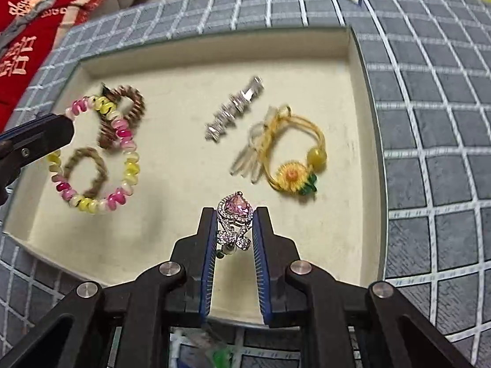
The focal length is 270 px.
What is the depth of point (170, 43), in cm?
23.6
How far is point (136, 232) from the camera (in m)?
0.178
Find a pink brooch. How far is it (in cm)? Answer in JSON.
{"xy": [236, 216], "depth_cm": 12.3}
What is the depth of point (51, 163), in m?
0.146
